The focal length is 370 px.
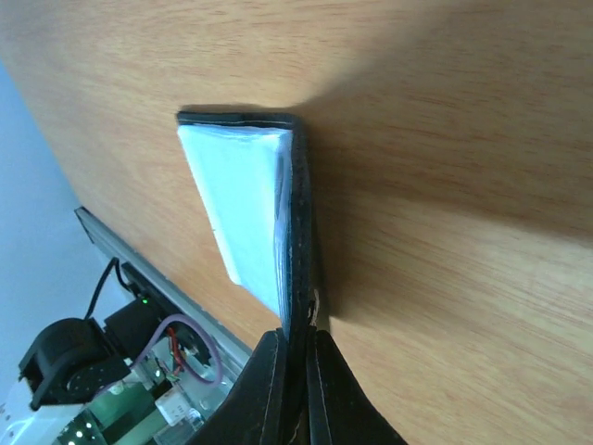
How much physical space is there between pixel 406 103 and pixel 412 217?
34mm

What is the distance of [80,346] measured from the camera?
1.269 ft

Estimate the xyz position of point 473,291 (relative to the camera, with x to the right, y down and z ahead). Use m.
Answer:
(0.053, 0.021, 0.108)

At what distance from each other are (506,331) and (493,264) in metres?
0.024

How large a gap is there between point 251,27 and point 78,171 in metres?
0.439

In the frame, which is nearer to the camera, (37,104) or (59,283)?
(37,104)

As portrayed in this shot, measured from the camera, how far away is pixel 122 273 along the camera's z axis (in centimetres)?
56.3

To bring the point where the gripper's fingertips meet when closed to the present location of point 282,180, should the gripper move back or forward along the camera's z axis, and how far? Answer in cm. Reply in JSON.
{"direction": "forward", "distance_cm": 3.3}

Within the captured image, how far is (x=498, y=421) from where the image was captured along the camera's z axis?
0.419 ft

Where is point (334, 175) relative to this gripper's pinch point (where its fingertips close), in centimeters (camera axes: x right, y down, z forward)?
(1.4, -4.9, 3.1)

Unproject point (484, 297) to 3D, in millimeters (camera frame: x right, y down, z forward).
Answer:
(56, 23, 106)

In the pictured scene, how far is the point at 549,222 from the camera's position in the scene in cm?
8.2

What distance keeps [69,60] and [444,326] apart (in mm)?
307

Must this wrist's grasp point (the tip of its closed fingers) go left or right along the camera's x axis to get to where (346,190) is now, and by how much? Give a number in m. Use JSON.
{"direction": "right", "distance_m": 0.018}

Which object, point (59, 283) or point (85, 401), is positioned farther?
point (59, 283)

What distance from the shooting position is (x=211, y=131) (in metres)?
0.161

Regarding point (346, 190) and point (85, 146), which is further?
point (85, 146)

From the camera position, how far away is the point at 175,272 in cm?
35.9

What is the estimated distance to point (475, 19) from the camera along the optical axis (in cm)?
7.3

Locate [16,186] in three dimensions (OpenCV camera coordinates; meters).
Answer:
(-0.447, -0.053, 0.580)

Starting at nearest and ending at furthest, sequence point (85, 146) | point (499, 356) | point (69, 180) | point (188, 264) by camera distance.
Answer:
point (499, 356)
point (188, 264)
point (85, 146)
point (69, 180)

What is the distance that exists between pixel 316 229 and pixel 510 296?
0.240 ft

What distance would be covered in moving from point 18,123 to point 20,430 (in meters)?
0.434

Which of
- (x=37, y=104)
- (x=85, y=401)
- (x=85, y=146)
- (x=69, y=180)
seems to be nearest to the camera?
(x=85, y=146)

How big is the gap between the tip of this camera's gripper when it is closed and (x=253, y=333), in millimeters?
194

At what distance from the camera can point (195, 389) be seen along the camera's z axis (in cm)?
65.3

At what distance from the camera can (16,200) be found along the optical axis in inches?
23.08
